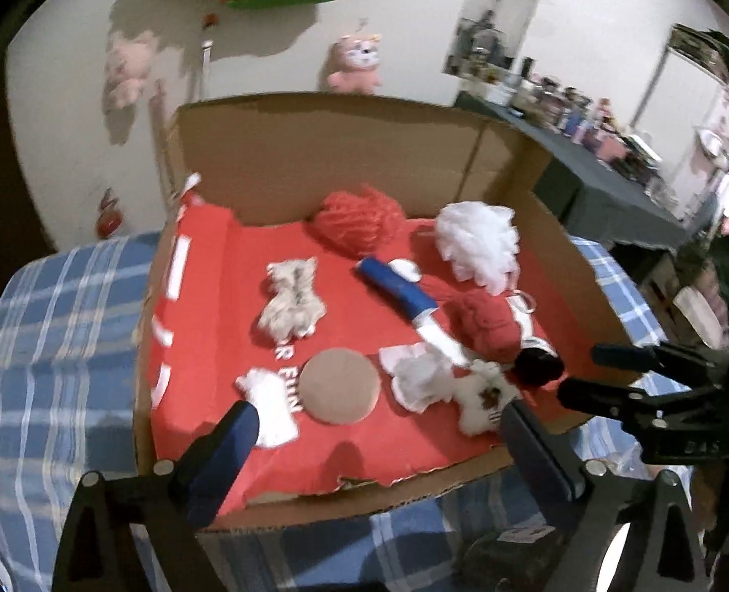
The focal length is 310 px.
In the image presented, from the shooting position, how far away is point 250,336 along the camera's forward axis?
220 millimetres

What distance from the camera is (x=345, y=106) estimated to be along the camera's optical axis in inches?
8.83

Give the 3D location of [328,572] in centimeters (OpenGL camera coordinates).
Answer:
(-2.4, -16.4, -12.6)

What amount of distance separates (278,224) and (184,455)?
267 millimetres

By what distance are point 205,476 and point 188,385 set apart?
0.119 meters

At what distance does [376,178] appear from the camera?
0.956 feet

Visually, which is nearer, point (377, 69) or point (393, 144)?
point (393, 144)

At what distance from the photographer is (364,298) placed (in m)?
0.261

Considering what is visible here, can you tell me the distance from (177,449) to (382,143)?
0.287 m

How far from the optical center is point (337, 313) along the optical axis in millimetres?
247

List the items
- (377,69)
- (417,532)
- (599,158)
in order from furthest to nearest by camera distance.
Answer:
1. (599,158)
2. (377,69)
3. (417,532)

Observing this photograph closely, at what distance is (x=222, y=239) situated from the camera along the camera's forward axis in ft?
0.809

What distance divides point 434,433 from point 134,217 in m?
1.412

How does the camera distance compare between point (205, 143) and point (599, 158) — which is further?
point (599, 158)

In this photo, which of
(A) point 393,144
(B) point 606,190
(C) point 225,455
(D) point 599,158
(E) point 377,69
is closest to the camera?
(C) point 225,455

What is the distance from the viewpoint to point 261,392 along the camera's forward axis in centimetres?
17.3

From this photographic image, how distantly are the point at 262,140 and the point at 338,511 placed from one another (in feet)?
0.898

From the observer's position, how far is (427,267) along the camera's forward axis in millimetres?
302

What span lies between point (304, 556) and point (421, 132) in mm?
346

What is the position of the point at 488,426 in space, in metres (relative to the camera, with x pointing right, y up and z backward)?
(0.087, -0.091, -0.190)

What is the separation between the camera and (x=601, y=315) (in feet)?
0.735

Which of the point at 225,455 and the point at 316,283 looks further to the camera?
the point at 316,283

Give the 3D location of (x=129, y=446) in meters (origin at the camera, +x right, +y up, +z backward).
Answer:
(-0.166, -0.100, -0.147)
